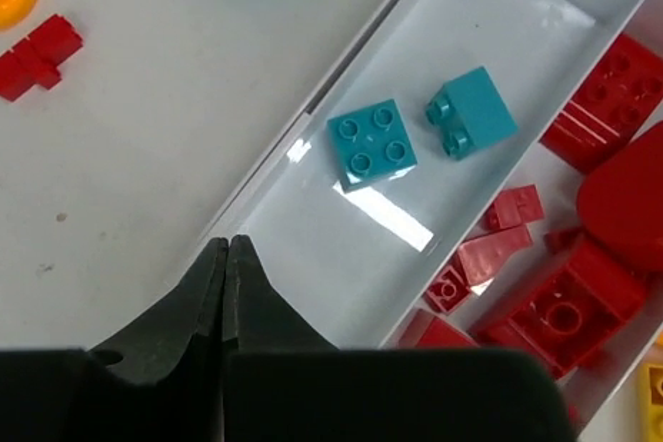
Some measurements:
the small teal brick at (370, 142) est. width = 32 mm.
